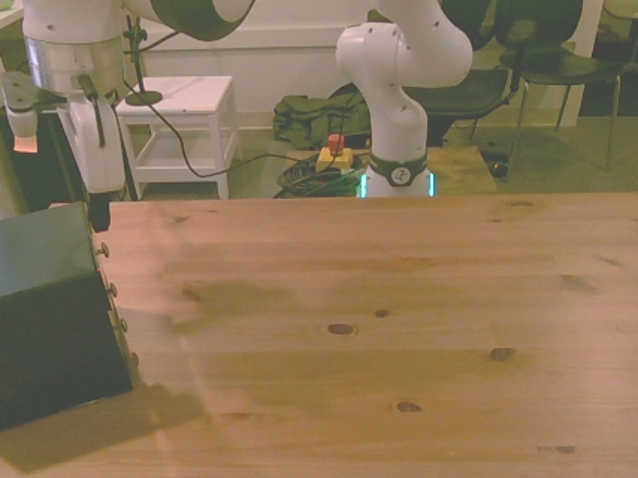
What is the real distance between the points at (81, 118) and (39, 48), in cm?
7.8
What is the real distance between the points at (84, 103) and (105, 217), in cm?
16.4
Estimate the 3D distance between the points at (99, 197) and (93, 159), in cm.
12.1
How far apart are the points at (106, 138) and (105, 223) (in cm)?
16.8
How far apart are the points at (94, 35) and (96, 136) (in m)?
0.094
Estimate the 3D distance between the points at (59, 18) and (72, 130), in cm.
10.4
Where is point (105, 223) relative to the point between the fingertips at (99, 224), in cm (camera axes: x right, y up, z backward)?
0.9, 0.2, 0.6
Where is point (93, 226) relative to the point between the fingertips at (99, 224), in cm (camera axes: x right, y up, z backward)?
-0.3, -0.2, 1.1
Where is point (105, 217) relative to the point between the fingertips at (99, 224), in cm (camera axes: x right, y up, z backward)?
1.1, 0.8, 1.2
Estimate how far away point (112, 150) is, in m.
0.531
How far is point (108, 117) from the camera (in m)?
0.523
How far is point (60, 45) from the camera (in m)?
0.520
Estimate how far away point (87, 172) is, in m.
0.530
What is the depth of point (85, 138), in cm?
51.7
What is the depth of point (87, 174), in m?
0.530
